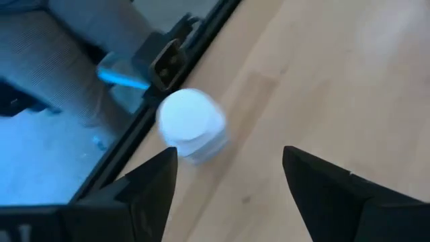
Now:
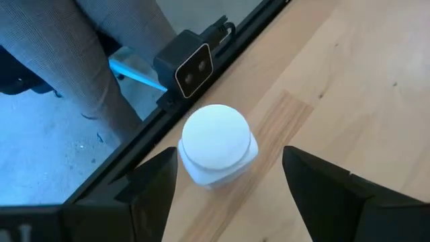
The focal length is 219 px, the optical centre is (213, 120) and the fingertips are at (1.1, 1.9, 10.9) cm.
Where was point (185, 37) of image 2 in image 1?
[155, 37]
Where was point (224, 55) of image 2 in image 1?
[195, 46]
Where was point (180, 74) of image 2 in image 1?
[156, 70]
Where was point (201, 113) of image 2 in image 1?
[171, 100]
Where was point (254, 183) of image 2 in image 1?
[236, 151]
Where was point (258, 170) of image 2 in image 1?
[237, 140]
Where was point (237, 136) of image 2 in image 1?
[204, 114]
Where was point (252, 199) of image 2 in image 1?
[234, 166]
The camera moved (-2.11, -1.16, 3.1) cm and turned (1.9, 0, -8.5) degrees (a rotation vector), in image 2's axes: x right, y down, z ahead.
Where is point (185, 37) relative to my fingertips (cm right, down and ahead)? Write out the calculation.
In image 1: (155, 37)
Lens distortion: small
Without the rotation = (155, 37) rotated by (-1.9, 0, 8.5) degrees = (168, 38)
Disparity in x = 168 - 185 = -17 px
Pixels from centre = 168 - 213 = -45 px
Depth = (focal length × move right - pixels from centre × move ahead) / disparity = (219 × (-2.11) - (-45) × 3.1) / (-17) = (-462.09 - (-139.5)) / (-17) = -322.59 / (-17) = 19.0 cm
Right of the camera = (x - centre x) × depth / focal length = (185 - 213) × 19.0 / 219 = -2.4 cm
Down from the camera = (y - centre y) × depth / focal length = (37 - 120) × 19.0 / 219 = -7.2 cm
From the fingertips = (right, down, depth) - fingertips = (-2.4, -7.2, 19.0) - (1.1, 1.9, 10.9) = (-3.5, -9.1, 8.1) cm
Is that point where the fingertips would close? no
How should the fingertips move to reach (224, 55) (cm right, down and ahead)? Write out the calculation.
In image 1: (195, 46)
Lens distortion: small
Without the rotation = (195, 46) rotated by (-1.9, 0, 8.5) degrees = (206, 52)
Disparity in x = 206 - 224 = -18 px
Pixels from centre = 206 - 213 = -7 px
Depth = (focal length × move right - pixels from centre × move ahead) / disparity = (219 × (-2.11) - (-7) × 3.1) / (-18) = (-462.09 - (-21.7)) / (-18) = -440.39 / (-18) = 24.5 cm
Right of the camera = (x - centre x) × depth / focal length = (224 - 213) × 24.5 / 219 = 1.2 cm
Down from the camera = (y - centre y) × depth / focal length = (55 - 120) × 24.5 / 219 = -7.3 cm
From the fingertips = (right, down, depth) - fingertips = (1.2, -7.3, 24.5) - (1.1, 1.9, 10.9) = (0.1, -9.2, 13.6) cm
Is that point where the fingertips would close? no
